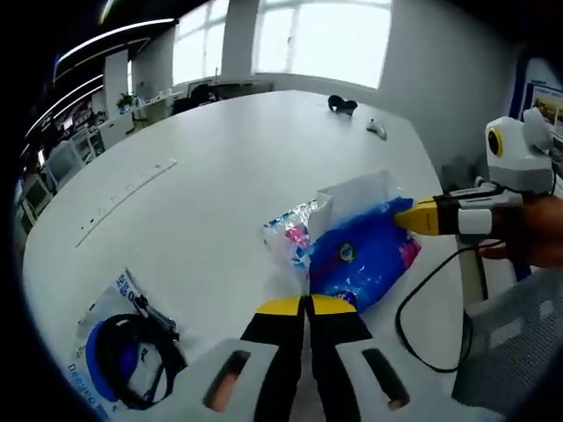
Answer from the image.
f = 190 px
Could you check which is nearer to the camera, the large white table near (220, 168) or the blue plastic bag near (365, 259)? blue plastic bag
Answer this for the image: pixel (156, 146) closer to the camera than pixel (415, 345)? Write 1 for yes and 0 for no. 0
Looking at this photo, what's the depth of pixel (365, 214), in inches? 6
